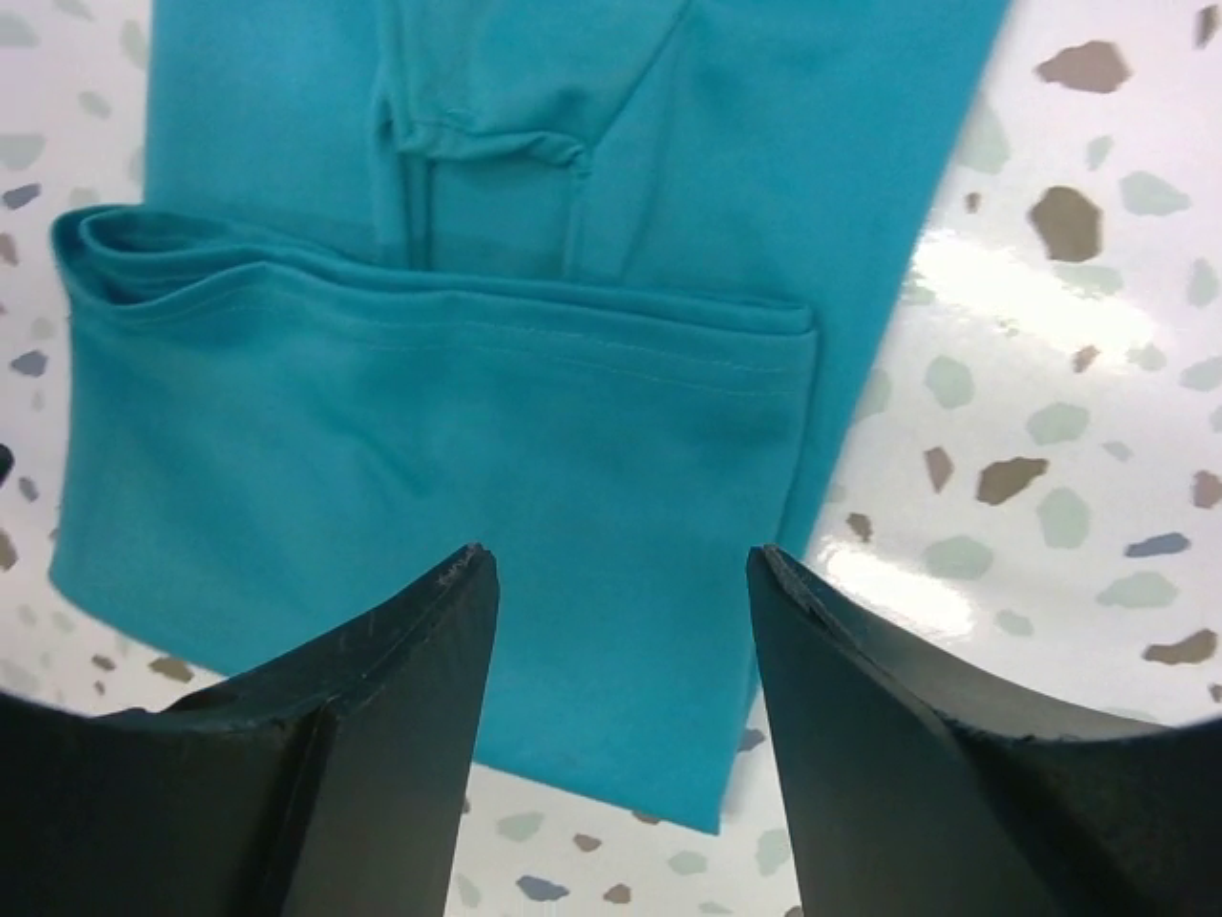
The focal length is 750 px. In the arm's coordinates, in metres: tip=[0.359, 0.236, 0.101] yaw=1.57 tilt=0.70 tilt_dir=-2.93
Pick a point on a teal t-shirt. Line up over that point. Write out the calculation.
Teal t-shirt: pixel (527, 277)
Where the gripper would land: (670, 478)
Error right in the image ≈ -0.043 m
Error up in the image ≈ 0.060 m
Image right, in the arm's axes = (cos(yaw), sin(yaw)) = (cos(1.57), sin(1.57)) = (0.001, 1.000)
Image up, in the arm's axes = (-sin(yaw), cos(yaw)) = (-1.000, 0.001)
Move = error right × image right + error up × image up = -0.043 × (0.001, 1.000) + 0.060 × (-1.000, 0.001) = (-0.060, -0.043) m
Target = tip + move = (0.359, 0.236) + (-0.060, -0.043) = (0.299, 0.193) m
Distance to move = √((-0.060)² + (-0.043)²) = 0.074 m
Lined up before moving (within 0.02 m)? 0.074 ≥ 0.02, so no
